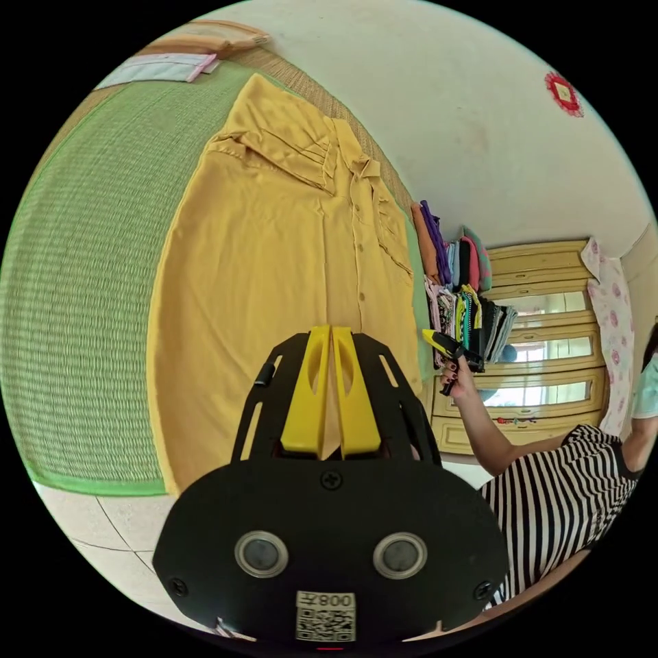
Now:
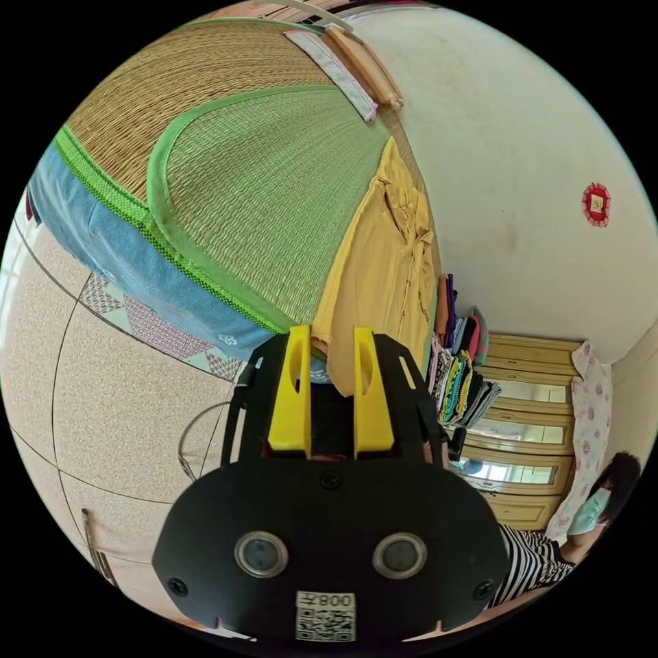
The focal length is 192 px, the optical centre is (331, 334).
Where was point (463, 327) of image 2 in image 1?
[457, 253]
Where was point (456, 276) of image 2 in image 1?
[430, 200]
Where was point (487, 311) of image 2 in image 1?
[479, 227]
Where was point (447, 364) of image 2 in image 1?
[450, 308]
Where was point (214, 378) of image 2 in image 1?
hidden
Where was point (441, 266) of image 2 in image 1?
[410, 193]
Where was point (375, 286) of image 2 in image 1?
[277, 310]
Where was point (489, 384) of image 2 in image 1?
[503, 309]
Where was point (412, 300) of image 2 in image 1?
[372, 268]
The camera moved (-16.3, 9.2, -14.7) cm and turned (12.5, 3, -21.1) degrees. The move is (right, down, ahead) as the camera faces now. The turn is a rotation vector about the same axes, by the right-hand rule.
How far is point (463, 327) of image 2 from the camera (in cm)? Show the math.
In image 1: (457, 253)
Lens distortion: too large to triangulate
Depth: about 146.7 cm
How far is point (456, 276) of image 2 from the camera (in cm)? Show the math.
In image 1: (430, 200)
Lens distortion: too large to triangulate
Depth: about 130.9 cm
